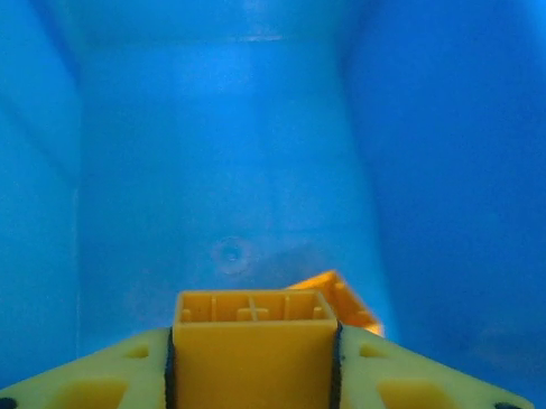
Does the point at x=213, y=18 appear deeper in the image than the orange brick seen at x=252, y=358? yes
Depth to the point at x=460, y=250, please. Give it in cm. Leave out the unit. 13.2
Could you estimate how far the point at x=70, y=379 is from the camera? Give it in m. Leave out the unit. 0.068
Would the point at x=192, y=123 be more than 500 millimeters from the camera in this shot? no
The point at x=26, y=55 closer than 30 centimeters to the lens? yes
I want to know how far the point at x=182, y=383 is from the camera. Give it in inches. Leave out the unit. 3.2
